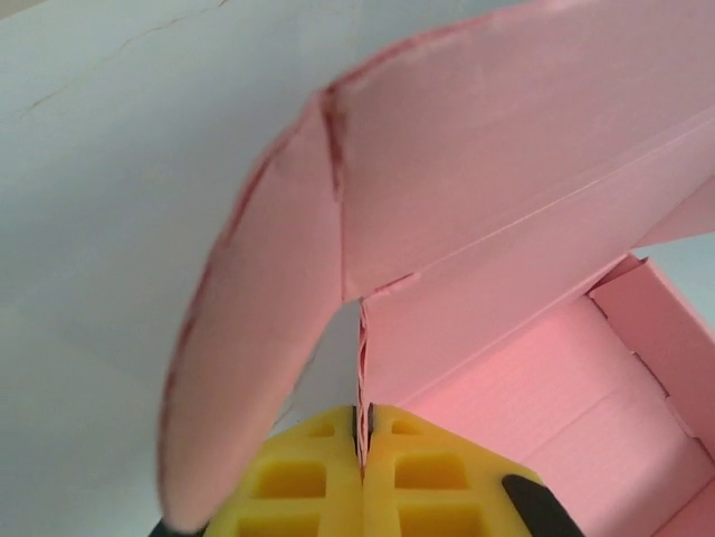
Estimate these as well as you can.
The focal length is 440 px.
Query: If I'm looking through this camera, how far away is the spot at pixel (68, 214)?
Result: It's 21.8 centimeters away.
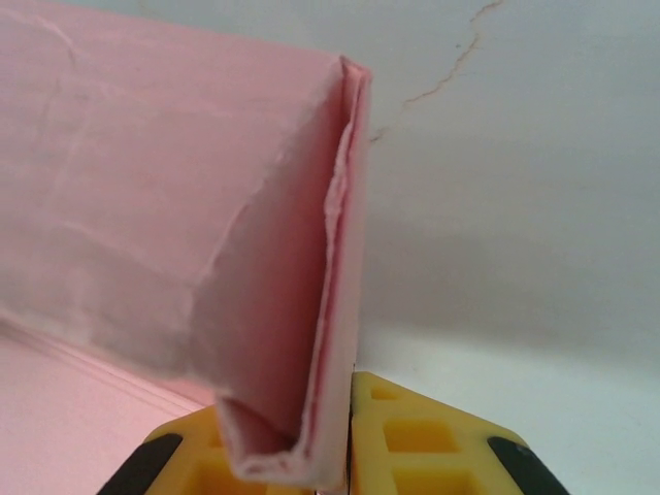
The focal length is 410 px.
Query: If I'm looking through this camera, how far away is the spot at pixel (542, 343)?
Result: It's 12.7 centimeters away.
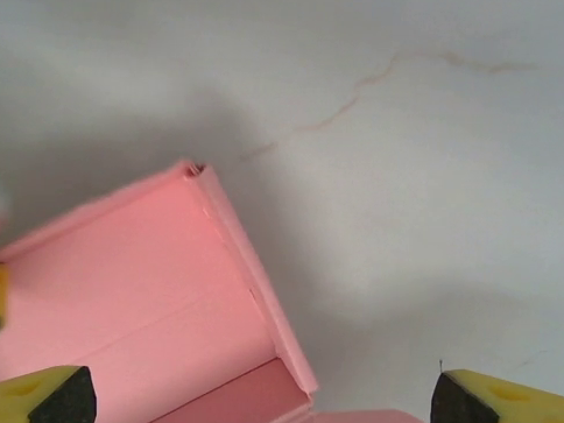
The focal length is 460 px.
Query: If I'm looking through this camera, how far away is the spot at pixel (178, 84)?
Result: It's 19.9 centimeters away.
